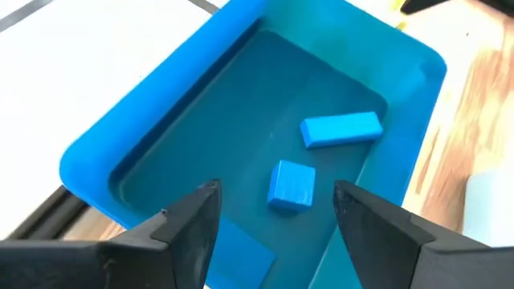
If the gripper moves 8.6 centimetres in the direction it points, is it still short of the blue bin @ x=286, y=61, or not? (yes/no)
Yes
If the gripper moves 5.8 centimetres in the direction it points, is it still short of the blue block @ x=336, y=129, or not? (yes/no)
Yes
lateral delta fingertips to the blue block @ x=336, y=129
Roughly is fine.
0.06 metres right
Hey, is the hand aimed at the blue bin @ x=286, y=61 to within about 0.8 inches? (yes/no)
No
